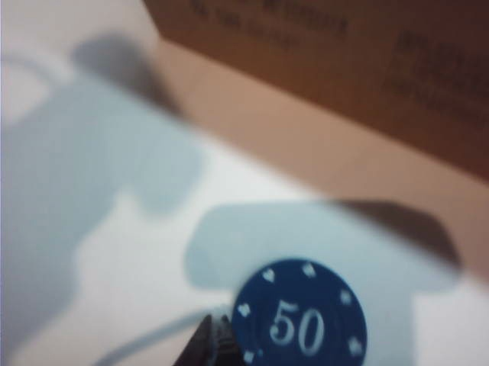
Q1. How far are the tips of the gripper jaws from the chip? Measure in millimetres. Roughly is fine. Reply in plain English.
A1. It measures 24 millimeters.

